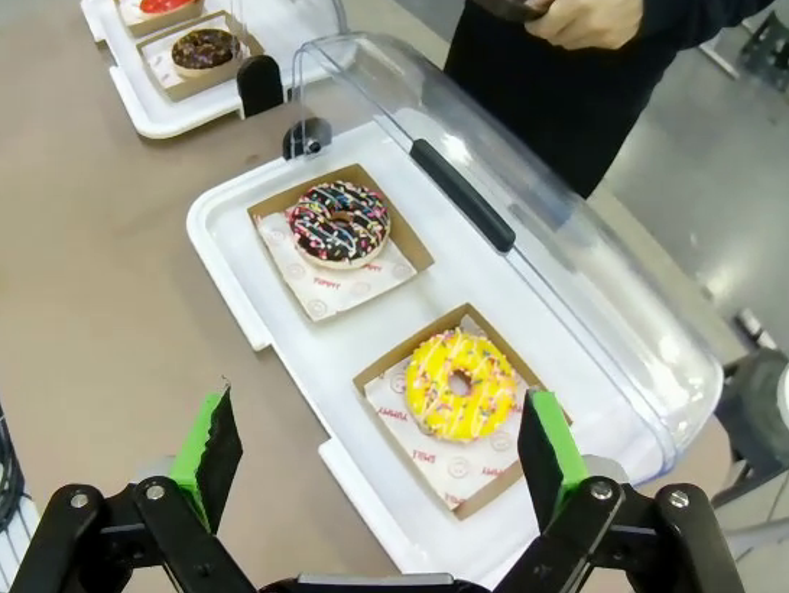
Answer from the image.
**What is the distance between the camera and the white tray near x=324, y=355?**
~455 mm

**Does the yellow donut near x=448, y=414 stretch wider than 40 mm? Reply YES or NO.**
YES

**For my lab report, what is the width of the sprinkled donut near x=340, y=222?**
~94 mm

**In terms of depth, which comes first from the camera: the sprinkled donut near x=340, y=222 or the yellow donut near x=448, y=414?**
The yellow donut

